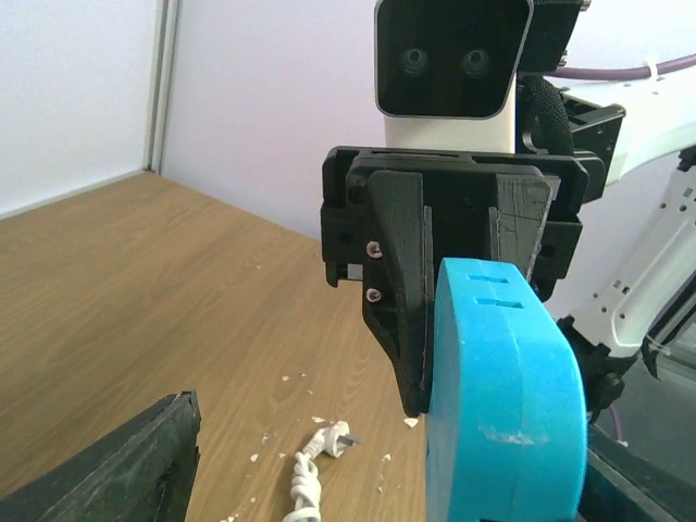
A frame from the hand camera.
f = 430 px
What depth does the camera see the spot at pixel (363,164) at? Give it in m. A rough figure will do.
0.16 m from the camera.
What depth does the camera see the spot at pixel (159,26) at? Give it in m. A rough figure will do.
Close to 0.73 m.
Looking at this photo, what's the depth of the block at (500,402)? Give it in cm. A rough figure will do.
I'd estimate 6 cm.
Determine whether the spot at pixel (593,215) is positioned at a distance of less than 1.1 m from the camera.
Yes
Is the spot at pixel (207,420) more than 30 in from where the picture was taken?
No
